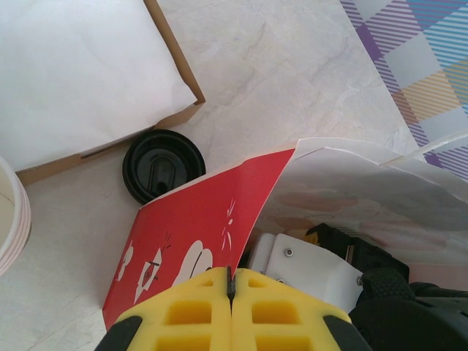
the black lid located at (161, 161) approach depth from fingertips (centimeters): 23.3
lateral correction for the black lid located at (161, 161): left
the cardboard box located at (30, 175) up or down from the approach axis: down
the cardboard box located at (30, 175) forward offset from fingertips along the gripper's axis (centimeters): 16.3
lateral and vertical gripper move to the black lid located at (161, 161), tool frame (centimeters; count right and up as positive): -7.7, -5.5
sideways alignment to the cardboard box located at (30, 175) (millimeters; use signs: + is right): -180
